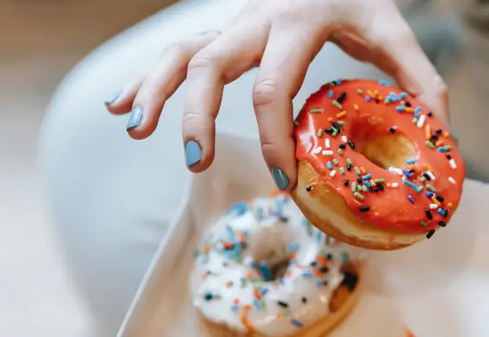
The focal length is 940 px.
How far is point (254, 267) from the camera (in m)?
0.54
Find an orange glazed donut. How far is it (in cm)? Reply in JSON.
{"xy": [375, 166], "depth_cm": 44.3}
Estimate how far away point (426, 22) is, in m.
0.57
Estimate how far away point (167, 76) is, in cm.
49.0
